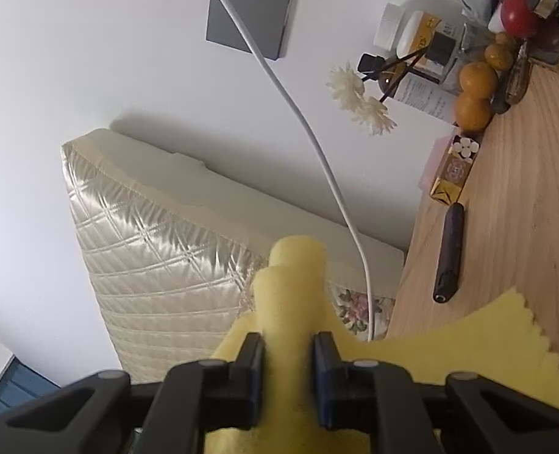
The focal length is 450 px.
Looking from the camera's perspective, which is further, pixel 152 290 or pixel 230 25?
pixel 152 290

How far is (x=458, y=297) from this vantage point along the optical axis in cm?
23.7

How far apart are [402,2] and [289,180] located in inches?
10.88

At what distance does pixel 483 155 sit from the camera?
292 mm

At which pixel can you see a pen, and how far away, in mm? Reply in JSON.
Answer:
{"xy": [449, 251], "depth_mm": 264}

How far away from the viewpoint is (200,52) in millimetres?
489

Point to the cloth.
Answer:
[292, 306]

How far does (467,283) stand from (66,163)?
1.837ft

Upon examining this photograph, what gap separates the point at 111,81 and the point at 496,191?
20.16 inches

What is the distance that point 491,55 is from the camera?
26.2 cm

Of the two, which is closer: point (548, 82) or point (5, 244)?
point (548, 82)

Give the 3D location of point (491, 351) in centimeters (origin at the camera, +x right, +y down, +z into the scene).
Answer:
(7.0, 4.1, 13.5)

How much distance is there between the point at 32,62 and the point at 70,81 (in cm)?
8.2

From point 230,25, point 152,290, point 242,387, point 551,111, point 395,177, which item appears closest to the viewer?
point 242,387

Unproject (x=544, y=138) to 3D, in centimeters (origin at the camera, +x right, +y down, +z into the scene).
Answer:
(12.7, -4.3, 19.1)

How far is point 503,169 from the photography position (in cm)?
24.0

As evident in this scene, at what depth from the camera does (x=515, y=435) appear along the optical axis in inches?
2.33

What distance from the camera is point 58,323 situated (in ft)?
4.81

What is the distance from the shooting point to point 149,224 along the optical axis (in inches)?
22.12
